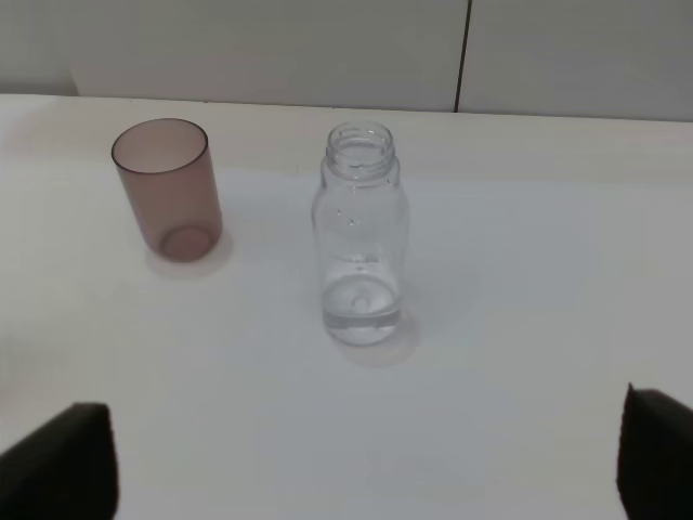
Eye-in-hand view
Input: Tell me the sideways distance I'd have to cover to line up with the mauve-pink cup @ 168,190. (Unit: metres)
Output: Left 0.131 m.
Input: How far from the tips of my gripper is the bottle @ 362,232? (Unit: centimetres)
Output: 29.0 cm.
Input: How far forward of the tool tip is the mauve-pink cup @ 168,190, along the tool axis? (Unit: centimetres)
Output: 36.0 cm.
